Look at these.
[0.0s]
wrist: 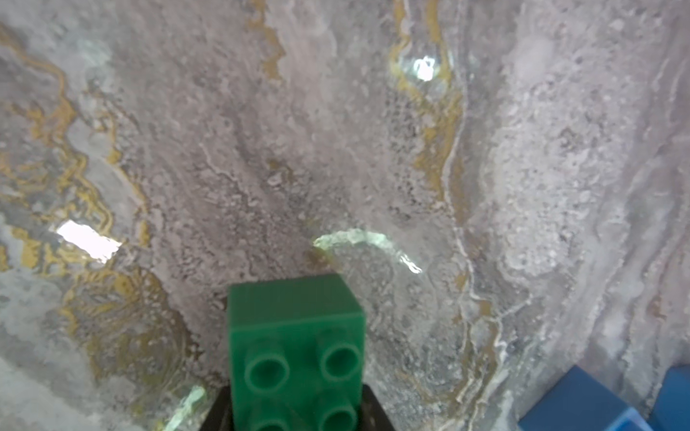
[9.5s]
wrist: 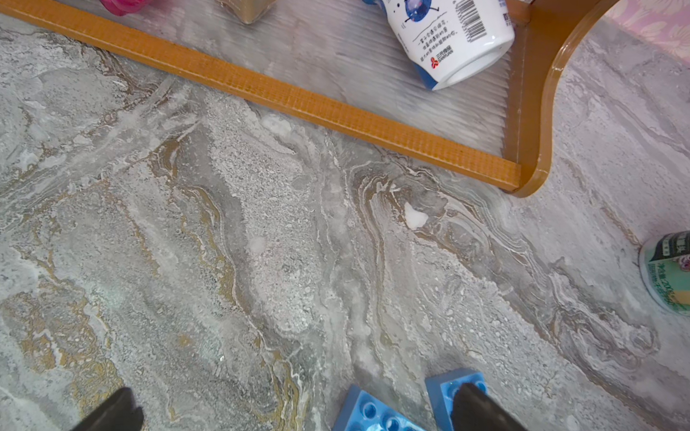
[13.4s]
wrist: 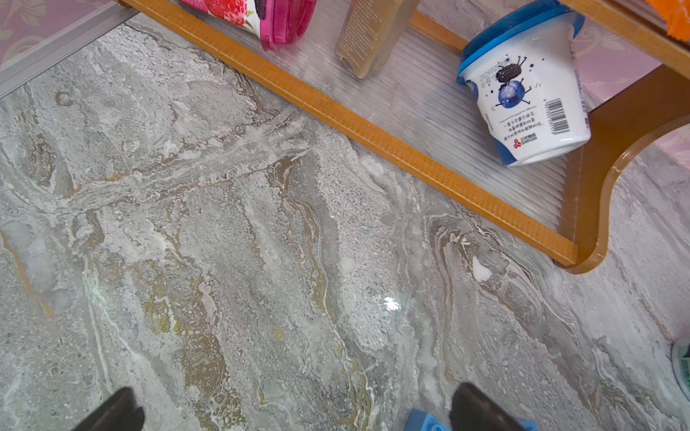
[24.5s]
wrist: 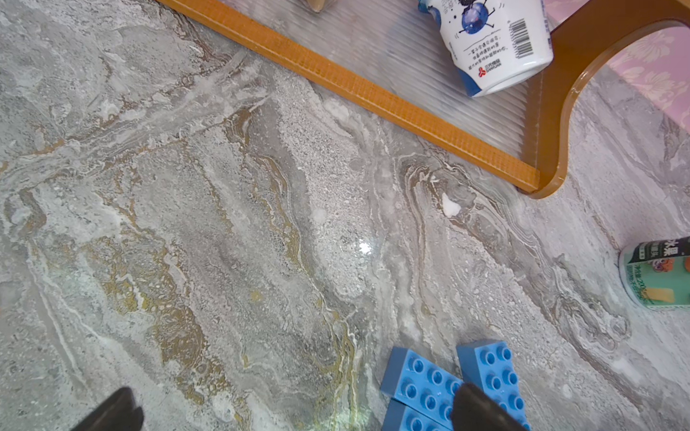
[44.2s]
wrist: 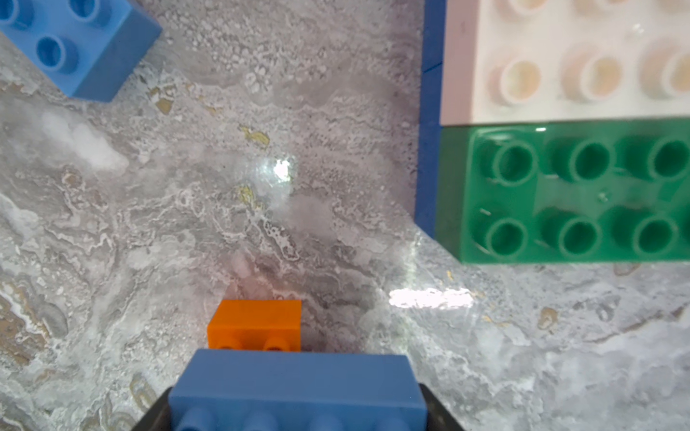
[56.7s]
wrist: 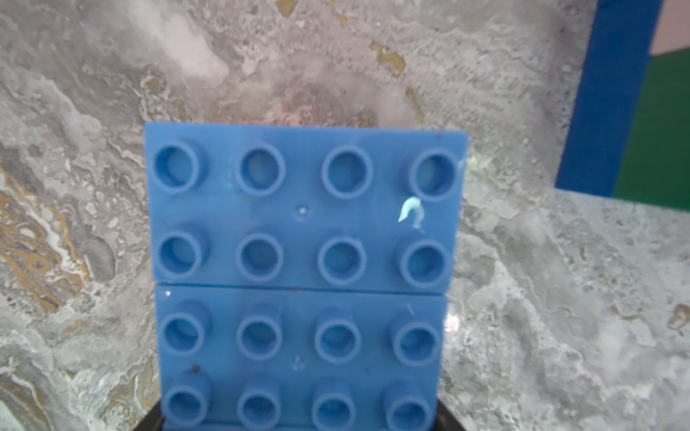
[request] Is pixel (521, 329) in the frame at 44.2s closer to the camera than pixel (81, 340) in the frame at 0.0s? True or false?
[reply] false
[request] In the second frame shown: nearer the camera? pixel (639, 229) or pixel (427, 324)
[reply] pixel (427, 324)
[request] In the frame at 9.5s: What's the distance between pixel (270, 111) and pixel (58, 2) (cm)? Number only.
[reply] 17.5
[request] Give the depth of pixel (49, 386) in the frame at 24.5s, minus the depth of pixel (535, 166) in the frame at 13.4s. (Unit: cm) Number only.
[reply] -21.0
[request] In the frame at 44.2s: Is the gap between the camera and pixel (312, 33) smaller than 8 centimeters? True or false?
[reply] false
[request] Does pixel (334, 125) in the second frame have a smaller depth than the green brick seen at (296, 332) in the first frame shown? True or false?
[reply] false
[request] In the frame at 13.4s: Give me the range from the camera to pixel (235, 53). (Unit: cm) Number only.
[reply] 27.9
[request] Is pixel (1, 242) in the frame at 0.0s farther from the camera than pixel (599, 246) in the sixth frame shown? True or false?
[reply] false
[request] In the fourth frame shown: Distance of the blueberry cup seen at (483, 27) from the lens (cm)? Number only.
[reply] 28.8
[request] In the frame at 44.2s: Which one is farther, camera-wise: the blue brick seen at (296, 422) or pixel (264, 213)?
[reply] pixel (264, 213)
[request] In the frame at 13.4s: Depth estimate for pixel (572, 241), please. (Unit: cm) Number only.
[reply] 32.8
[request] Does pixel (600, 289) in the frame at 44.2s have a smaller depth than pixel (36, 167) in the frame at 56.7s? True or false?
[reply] false
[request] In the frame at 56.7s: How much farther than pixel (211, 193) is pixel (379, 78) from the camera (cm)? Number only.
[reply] 4.0
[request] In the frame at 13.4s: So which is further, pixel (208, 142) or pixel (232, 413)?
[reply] pixel (208, 142)
